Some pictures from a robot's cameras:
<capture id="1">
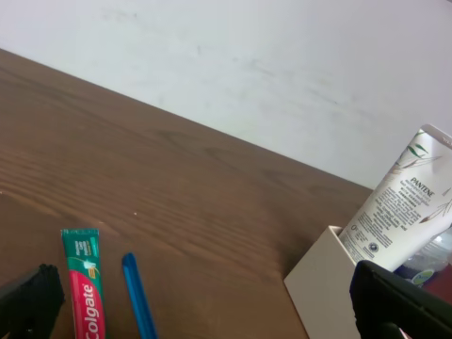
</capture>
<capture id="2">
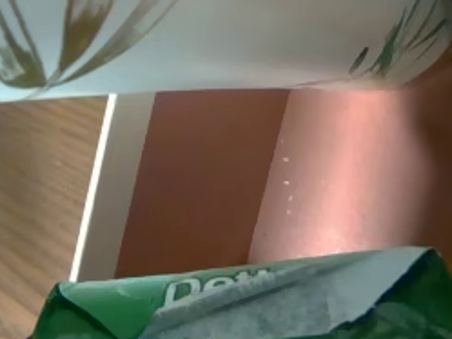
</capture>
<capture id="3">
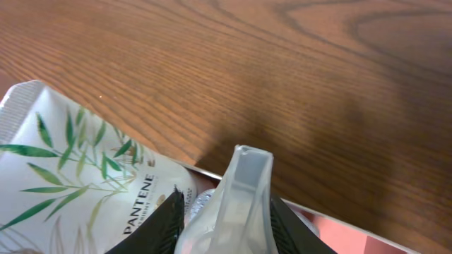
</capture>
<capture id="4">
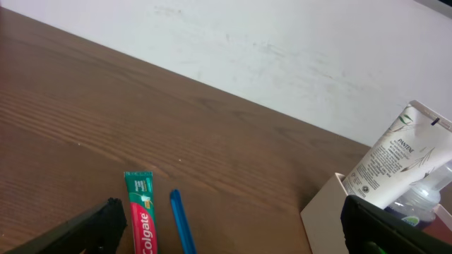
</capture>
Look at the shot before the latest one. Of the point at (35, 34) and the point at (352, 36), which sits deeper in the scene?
The point at (35, 34).
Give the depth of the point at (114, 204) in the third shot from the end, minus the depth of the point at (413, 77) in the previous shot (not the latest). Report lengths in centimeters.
-11.9 cm.
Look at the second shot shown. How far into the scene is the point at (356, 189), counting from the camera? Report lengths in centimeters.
18.2 cm.
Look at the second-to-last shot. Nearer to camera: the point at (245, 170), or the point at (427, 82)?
The point at (245, 170).
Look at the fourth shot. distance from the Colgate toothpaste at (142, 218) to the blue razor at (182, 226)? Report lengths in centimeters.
4.7 cm.
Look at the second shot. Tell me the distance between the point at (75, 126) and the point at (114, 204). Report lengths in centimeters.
11.6 cm.
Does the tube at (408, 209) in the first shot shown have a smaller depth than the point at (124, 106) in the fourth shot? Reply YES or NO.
YES.
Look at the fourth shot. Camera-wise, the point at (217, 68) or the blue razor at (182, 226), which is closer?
The blue razor at (182, 226).
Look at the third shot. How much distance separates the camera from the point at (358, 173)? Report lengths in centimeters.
22.7 cm.
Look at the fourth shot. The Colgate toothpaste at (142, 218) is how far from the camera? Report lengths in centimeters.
23.1 cm.
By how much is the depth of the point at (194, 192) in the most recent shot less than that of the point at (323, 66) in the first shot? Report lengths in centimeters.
26.4 cm.
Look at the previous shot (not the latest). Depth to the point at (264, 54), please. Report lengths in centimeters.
29.3 cm.
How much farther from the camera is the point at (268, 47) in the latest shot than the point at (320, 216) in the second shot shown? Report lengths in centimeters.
35.8 cm.
